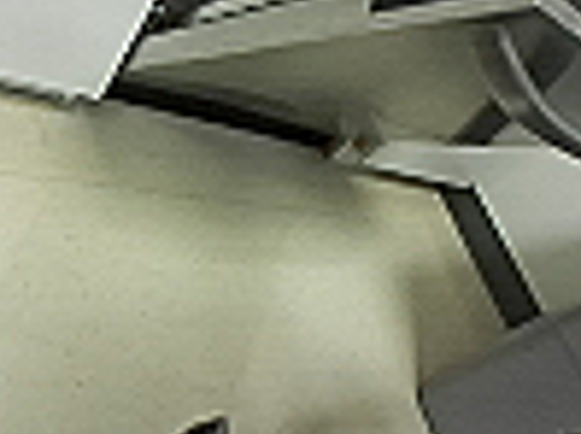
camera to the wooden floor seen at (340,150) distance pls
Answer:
Not found
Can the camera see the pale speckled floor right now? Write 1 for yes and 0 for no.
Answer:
1
